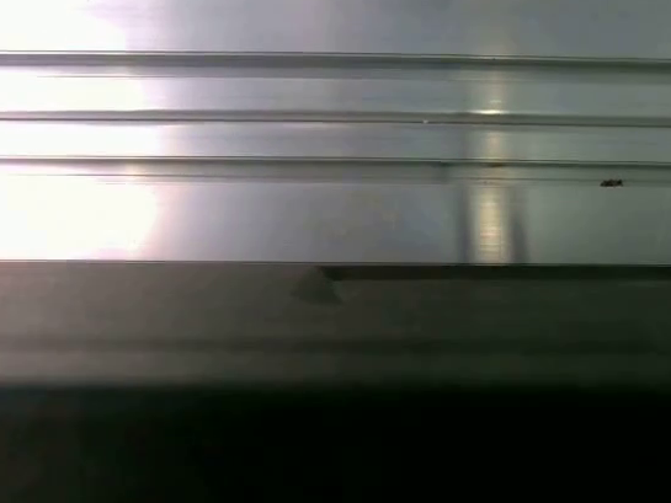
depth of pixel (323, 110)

approximately 20 centimetres

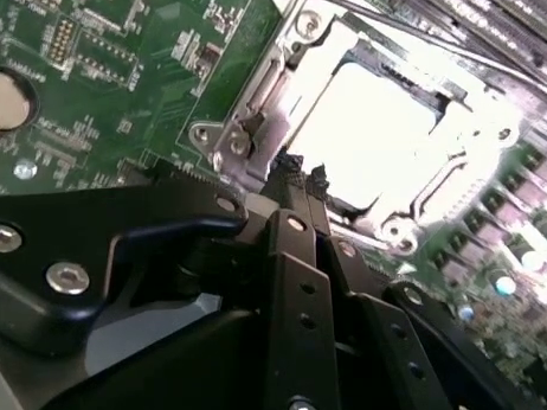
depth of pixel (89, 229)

approximately 8 centimetres

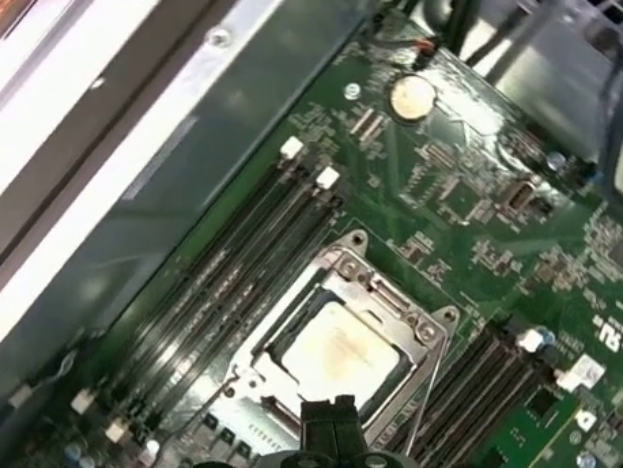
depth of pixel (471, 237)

approximately 25 centimetres

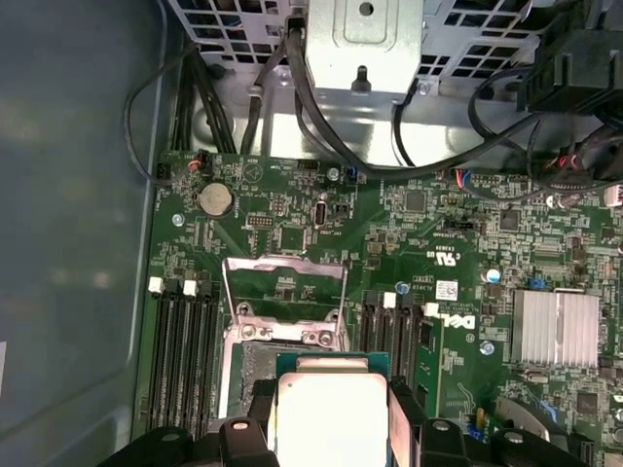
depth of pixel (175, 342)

approximately 23 centimetres

